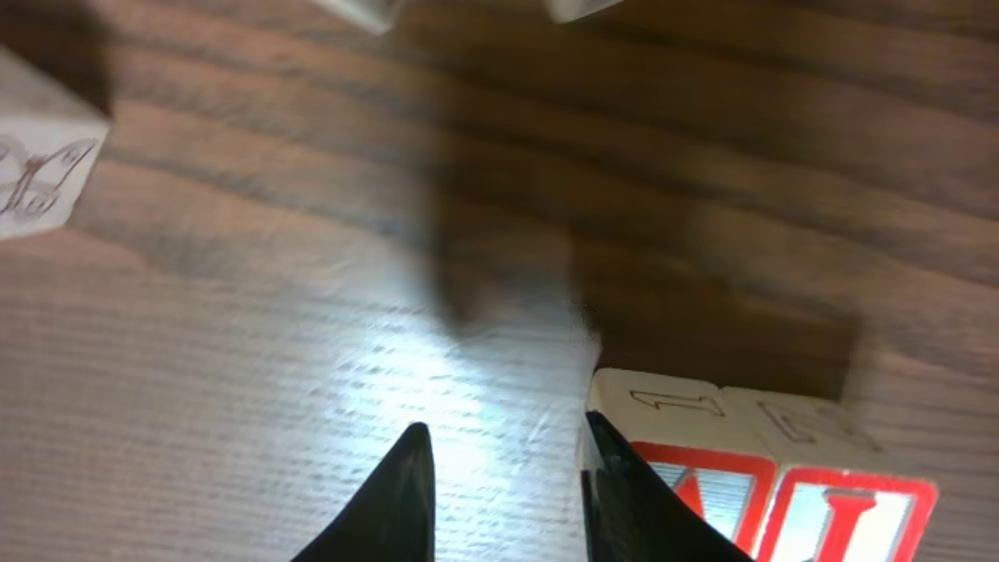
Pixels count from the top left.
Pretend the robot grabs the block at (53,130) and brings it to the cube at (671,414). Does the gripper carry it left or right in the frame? Right.
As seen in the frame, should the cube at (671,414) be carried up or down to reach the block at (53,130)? Up.
